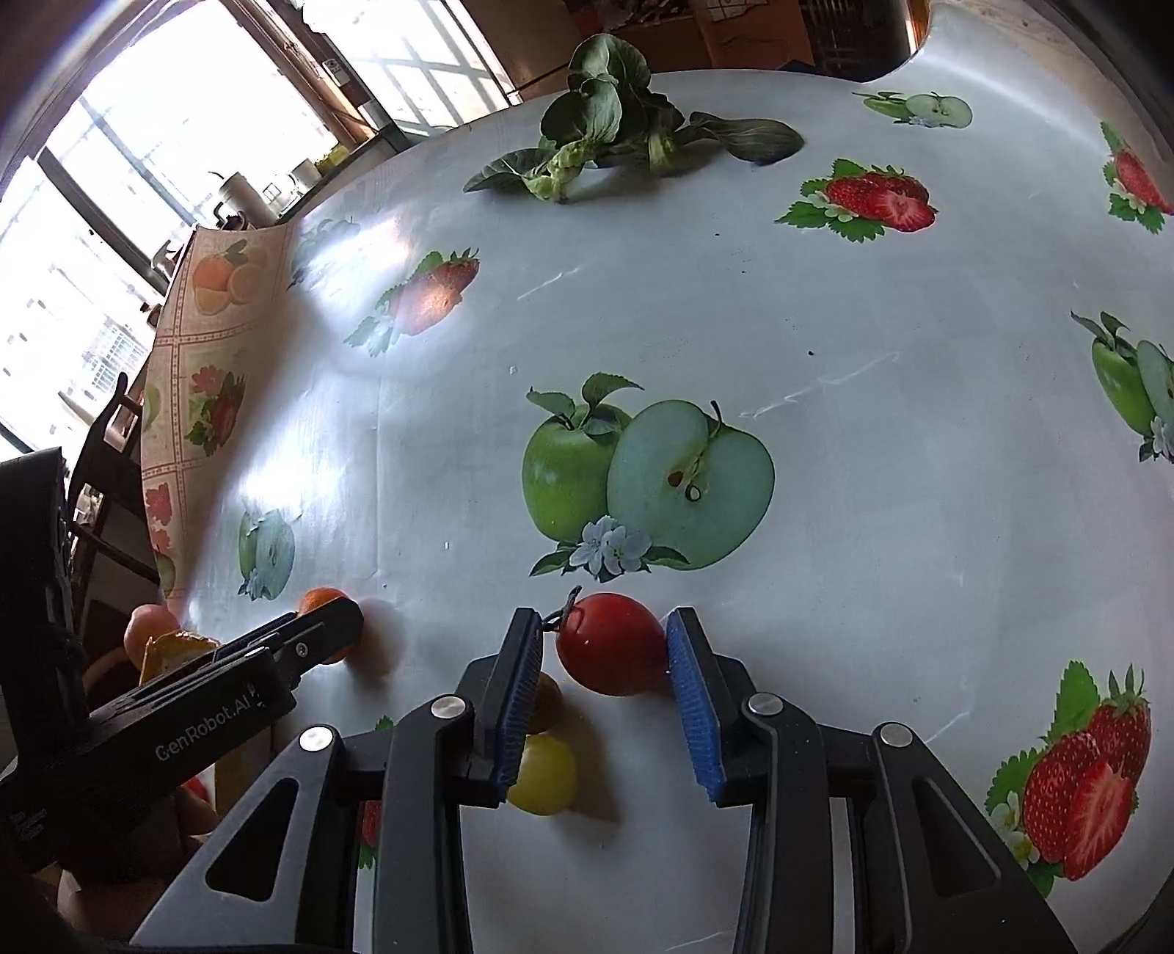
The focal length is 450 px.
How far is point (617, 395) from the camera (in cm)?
16.9
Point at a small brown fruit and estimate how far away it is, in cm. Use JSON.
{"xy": [547, 703], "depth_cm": 13.2}
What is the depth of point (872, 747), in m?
0.063
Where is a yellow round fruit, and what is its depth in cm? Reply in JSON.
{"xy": [545, 775], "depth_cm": 11.4}
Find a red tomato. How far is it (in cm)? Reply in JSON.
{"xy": [611, 644], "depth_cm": 11.2}
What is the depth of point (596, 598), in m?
0.119
